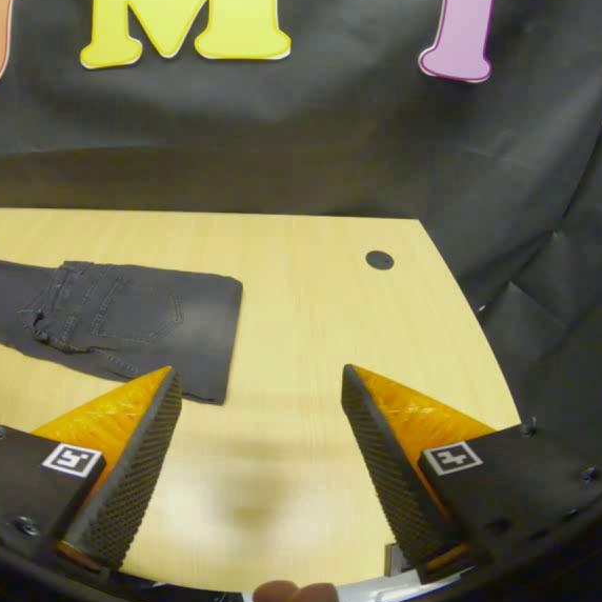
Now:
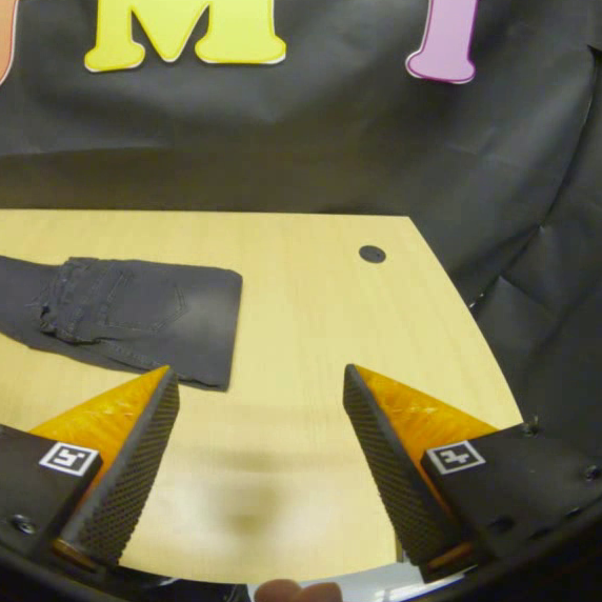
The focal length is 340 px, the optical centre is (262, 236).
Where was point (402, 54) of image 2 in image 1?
[415, 50]
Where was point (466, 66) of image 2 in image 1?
[482, 64]
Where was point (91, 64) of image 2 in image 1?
[87, 61]
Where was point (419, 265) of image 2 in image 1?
[427, 271]
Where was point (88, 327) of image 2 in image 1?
[82, 336]
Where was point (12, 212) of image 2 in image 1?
[11, 211]
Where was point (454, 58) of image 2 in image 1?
[469, 55]
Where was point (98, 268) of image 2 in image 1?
[93, 274]
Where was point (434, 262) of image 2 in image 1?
[442, 268]
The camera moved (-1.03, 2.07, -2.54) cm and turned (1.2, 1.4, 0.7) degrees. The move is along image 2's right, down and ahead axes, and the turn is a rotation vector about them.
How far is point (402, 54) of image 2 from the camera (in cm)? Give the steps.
Match in image 1: (415, 50)
Lens distortion: too large to triangulate
Estimated depth ≈ 47.0 cm
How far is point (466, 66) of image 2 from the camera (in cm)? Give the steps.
Match in image 1: (482, 64)
Lens distortion: too large to triangulate
Estimated depth ≈ 48.0 cm
